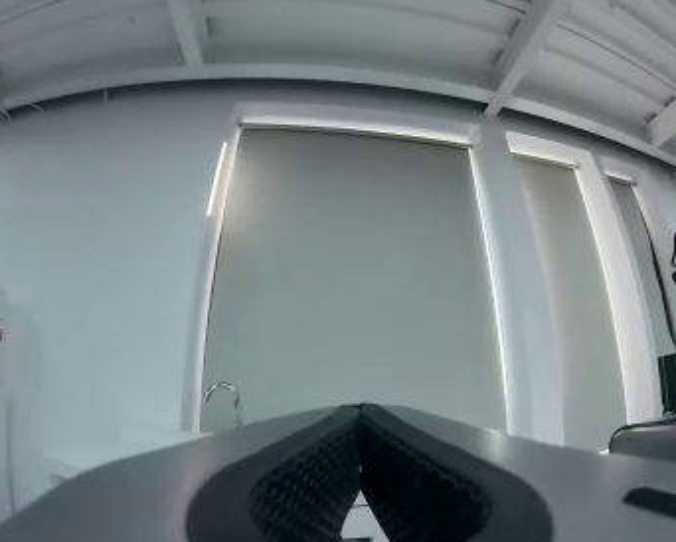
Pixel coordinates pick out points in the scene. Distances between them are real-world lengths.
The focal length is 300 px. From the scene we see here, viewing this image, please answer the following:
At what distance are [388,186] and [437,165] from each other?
401mm

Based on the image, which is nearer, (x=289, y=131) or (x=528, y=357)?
(x=528, y=357)

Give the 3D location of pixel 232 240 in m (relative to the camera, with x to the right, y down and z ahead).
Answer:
(-0.564, -0.161, 1.549)

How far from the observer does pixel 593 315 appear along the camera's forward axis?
1.579 metres

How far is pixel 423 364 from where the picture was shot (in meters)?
1.411

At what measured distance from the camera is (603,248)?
1.714 meters

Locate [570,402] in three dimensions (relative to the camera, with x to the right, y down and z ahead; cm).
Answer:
(136.0, 79.5, 139.9)

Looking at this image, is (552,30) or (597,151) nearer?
(552,30)

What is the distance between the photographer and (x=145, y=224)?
1362mm

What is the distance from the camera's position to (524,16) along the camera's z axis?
1221 mm

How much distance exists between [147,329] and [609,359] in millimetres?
2657

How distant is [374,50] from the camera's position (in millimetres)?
1574

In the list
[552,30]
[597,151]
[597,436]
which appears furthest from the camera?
[597,151]

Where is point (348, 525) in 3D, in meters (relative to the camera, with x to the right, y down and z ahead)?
(0.018, 0.646, 0.629)

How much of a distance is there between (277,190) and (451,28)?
1.424m

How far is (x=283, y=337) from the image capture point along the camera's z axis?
1411 millimetres

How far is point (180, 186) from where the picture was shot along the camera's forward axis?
56.81 inches

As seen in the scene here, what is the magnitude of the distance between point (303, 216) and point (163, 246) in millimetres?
732

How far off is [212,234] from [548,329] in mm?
1820

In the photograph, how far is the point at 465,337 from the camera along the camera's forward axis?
146.5cm

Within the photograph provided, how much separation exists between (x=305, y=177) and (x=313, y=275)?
0.610 meters

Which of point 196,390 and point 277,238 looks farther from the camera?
point 277,238

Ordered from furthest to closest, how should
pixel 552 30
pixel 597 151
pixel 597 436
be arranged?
pixel 597 151 → pixel 597 436 → pixel 552 30
